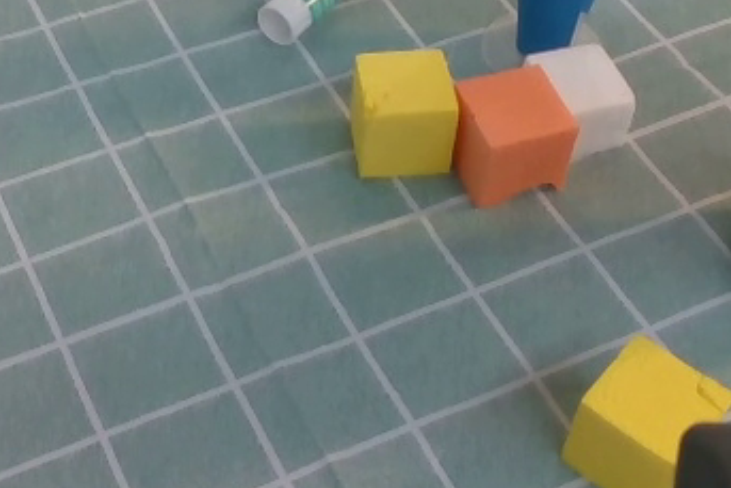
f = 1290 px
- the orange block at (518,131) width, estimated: 4.5 centimetres
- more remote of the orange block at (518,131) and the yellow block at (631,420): the orange block
